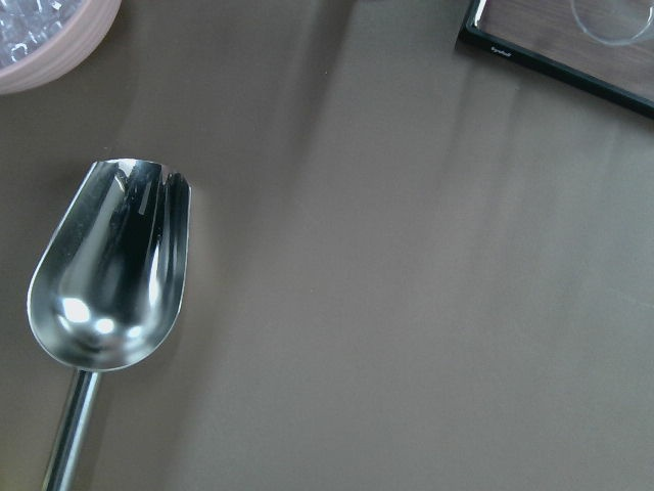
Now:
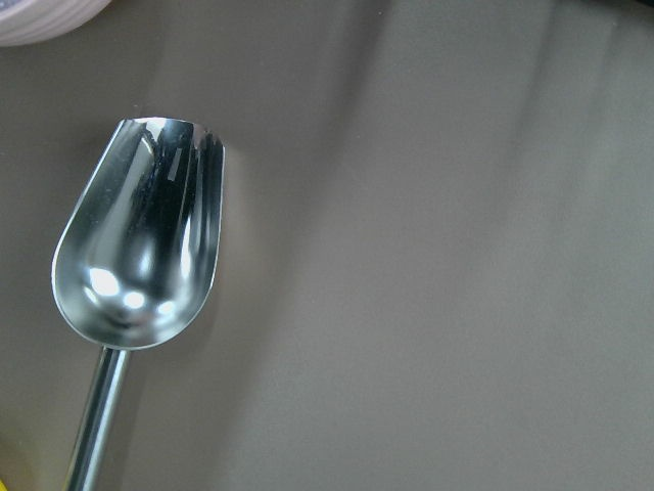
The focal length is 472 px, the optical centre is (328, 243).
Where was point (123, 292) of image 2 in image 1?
[93, 318]
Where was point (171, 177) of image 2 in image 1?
[140, 211]
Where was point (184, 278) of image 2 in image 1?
[152, 305]
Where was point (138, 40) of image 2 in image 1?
[109, 89]
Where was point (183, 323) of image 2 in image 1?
[151, 347]
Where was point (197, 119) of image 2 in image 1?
[164, 160]
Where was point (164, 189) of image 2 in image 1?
[133, 223]
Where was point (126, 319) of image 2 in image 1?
[96, 344]
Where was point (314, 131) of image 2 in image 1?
[269, 172]
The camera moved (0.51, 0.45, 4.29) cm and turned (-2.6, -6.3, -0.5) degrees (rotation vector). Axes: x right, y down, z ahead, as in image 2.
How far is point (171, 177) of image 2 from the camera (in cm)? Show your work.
In image 1: (140, 211)
Lens distortion: small
Corrected for the turn = (140, 211) rotated by (2.6, 6.3, 0.5) degrees = (198, 190)
Shift in x = 198 - 171 = 27 px
Pixels from centre = 198 - 328 = -130 px
Depth = (focal length * move right - pixels from centre * move ahead) / shift = (472 * 0.51 - (-130) * 4.29) / 27 = (240.72 - (-557.7)) / 27 = 798.42 / 27 = 29.6 cm
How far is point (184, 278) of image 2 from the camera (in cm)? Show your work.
In image 1: (152, 305)
Lens distortion: small
Corrected for the turn = (152, 305) rotated by (2.6, 6.3, 0.5) degrees = (209, 280)
Shift in x = 209 - 184 = 25 px
Pixels from centre = 209 - 328 = -119 px
Depth = (focal length * move right - pixels from centre * move ahead) / shift = (472 * 0.51 - (-119) * 4.29) / 25 = (240.72 - (-510.51)) / 25 = 751.23 / 25 = 30.0 cm
